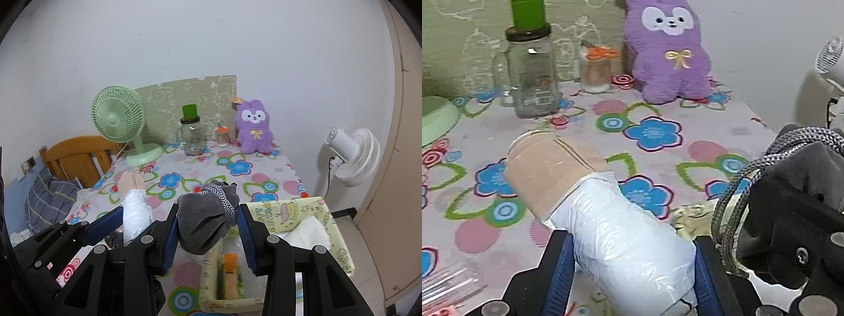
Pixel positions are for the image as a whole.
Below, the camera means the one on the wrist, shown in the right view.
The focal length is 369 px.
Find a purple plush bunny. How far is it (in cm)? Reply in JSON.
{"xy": [672, 48], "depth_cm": 58.3}
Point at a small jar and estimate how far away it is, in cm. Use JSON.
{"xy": [595, 71], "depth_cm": 62.1}
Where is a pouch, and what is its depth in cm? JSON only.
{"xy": [810, 167], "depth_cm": 11.6}
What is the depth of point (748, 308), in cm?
7.5
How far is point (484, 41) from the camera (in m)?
0.623
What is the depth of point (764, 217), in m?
0.111
